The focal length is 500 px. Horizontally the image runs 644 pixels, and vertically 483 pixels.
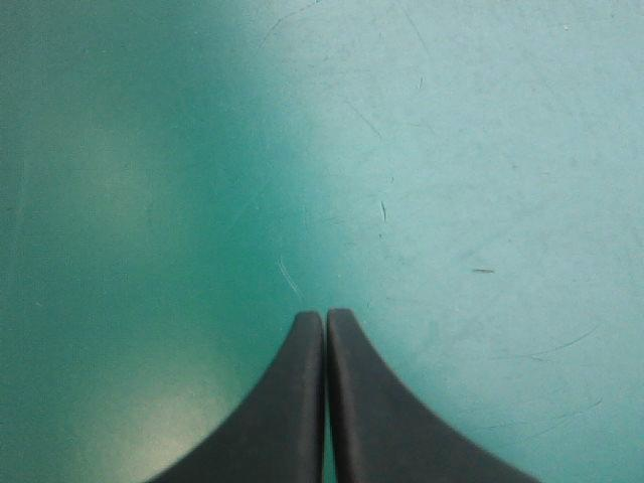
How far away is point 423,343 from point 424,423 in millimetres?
152

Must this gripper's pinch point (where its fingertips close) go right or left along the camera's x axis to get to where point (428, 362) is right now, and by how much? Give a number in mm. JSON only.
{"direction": "right", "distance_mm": 46}

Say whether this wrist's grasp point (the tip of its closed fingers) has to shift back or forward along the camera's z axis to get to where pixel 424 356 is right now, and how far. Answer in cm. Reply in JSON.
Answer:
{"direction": "forward", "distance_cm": 9.6}

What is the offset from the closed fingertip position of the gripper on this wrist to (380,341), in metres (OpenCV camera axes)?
(0.026, 0.024, 0.100)

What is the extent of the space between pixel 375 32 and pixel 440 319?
15.5 centimetres

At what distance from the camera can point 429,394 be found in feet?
0.69

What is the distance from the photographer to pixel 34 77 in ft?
0.95

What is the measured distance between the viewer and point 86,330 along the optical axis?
0.24 meters

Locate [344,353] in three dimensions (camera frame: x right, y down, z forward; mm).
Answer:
(5, 26, 94)

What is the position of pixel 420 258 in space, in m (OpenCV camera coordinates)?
(0.047, 0.019, 0.229)

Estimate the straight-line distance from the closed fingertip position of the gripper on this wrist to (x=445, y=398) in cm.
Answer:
11.3

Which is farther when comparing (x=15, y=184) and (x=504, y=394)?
(x=15, y=184)

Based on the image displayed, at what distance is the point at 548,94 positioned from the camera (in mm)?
246

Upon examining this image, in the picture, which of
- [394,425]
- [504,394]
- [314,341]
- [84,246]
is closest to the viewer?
[394,425]

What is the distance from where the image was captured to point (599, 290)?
215 millimetres

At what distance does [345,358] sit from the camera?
0.09 m

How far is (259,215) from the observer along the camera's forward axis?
0.807 feet

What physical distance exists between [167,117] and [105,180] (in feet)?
0.15

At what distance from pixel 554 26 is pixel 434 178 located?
0.10 m

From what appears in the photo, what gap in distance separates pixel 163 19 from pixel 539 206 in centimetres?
22.9

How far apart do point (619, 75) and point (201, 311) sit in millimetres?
231

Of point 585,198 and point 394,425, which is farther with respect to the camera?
point 585,198

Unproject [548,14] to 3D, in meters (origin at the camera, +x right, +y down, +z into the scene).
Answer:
(0.119, -0.105, 0.260)

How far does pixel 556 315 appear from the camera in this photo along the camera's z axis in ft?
0.70

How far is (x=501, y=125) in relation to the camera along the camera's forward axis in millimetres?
244

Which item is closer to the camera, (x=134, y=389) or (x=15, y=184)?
(x=134, y=389)

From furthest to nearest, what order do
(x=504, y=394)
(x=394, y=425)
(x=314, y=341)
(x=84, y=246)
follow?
(x=84, y=246) → (x=504, y=394) → (x=314, y=341) → (x=394, y=425)
